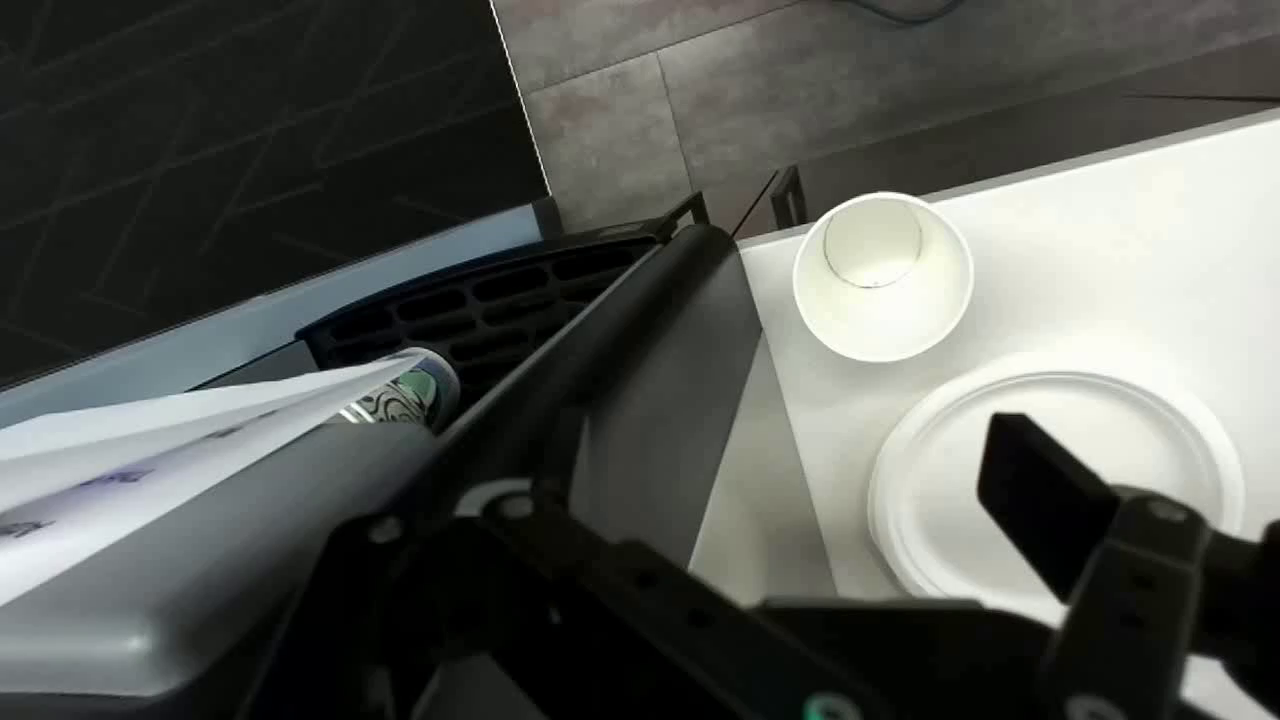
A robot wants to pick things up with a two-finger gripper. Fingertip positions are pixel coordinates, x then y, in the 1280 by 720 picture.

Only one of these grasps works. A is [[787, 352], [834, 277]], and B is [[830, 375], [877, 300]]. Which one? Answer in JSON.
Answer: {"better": "B", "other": "blocked"}

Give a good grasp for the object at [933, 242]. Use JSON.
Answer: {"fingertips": [[902, 368], [985, 225]]}

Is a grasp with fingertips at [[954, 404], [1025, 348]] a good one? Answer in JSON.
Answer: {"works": false, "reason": "too_narrow"}

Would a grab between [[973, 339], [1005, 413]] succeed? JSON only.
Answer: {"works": true}

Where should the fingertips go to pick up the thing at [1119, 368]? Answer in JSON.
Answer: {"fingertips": [[971, 349], [997, 406]]}

